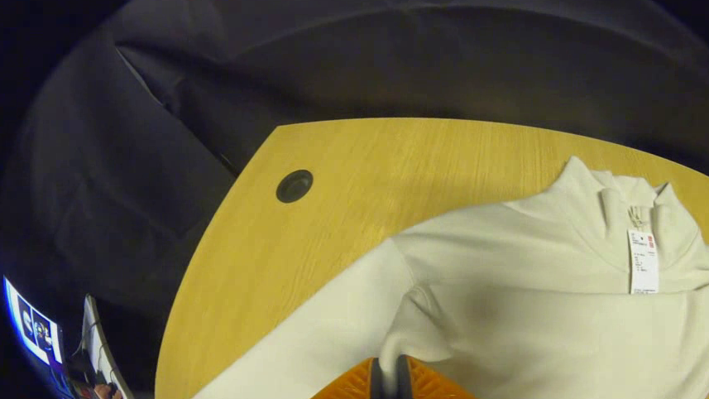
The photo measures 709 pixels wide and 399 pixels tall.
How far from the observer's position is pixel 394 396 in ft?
0.296

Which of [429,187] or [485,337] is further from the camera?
[429,187]

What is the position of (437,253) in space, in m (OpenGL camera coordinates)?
(0.065, -0.048, -0.198)

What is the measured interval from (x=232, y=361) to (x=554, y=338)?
12.44 inches

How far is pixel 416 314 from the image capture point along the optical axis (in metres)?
0.159

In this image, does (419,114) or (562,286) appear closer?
(562,286)

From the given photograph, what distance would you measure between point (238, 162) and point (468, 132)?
534 mm

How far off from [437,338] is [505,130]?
277mm

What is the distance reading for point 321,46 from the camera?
29.6 centimetres

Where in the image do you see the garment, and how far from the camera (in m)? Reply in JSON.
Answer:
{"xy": [561, 324], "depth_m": 0.128}

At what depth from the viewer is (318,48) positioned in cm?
30.0

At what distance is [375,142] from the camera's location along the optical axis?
0.335 m

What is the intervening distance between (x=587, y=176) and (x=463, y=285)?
7.33 inches

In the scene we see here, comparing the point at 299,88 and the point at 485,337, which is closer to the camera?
the point at 485,337

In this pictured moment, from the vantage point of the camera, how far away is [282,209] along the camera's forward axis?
32.0 cm

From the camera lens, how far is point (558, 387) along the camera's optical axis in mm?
98

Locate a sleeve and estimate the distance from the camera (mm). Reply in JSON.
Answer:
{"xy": [360, 310], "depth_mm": 198}

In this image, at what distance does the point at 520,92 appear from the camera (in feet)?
0.815

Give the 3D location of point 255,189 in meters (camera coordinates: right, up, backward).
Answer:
(-0.144, 0.019, -0.366)

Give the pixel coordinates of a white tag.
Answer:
(643,261)
